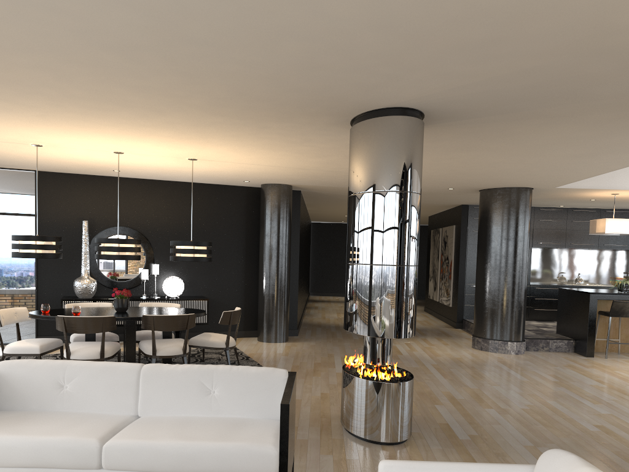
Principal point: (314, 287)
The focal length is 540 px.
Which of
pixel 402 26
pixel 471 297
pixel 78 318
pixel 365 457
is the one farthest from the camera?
pixel 471 297

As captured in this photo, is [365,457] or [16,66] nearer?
[16,66]

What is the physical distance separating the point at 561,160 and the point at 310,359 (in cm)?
426

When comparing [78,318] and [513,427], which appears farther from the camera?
[78,318]

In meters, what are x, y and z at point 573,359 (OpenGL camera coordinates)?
(4.15, -1.14, -8.69)

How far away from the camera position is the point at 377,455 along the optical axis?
4.24 meters

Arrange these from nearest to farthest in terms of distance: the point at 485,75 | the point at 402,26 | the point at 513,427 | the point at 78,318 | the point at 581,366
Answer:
the point at 402,26
the point at 485,75
the point at 513,427
the point at 78,318
the point at 581,366

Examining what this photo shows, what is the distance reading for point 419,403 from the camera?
19.0 feet

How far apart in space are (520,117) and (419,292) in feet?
51.7

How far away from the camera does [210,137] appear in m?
5.66

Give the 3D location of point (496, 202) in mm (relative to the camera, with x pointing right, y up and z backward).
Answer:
(3007, 1415, -8983)

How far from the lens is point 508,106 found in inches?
164

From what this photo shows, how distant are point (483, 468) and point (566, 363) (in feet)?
22.9

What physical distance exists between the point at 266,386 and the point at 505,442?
234 cm

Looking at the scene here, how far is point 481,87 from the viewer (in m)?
3.73

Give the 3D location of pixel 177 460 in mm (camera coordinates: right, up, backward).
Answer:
(-737, -930, -2922)

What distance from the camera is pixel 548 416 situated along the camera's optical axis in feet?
17.8

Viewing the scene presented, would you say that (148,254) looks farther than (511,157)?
Yes

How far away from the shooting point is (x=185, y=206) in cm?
936

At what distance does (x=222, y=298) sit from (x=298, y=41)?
704 centimetres

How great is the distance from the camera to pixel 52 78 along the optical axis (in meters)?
3.81

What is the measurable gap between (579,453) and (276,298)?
580 centimetres

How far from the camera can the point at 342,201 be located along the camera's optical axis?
1194 cm
